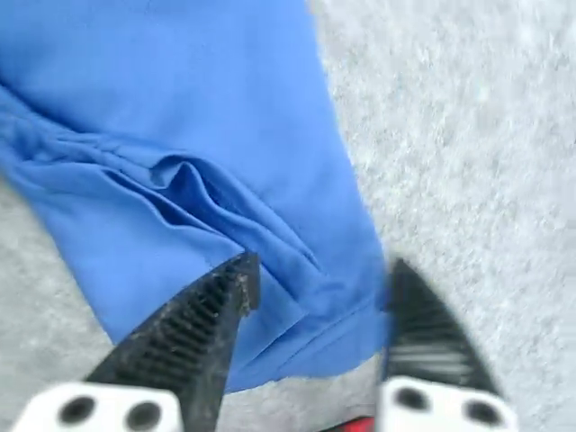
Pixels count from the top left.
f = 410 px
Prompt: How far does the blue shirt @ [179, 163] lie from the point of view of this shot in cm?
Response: About 16.7 centimeters

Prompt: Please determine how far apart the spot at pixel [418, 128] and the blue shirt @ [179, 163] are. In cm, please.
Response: About 11.4 centimeters

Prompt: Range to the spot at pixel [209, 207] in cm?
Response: About 16.8 centimeters

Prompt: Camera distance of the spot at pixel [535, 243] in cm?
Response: About 24.1 centimeters

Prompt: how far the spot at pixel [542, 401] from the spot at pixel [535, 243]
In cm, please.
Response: About 12.6 centimeters

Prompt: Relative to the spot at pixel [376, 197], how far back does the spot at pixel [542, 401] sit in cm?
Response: About 8.3 centimeters

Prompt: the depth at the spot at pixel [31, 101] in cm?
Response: About 14.8 centimeters

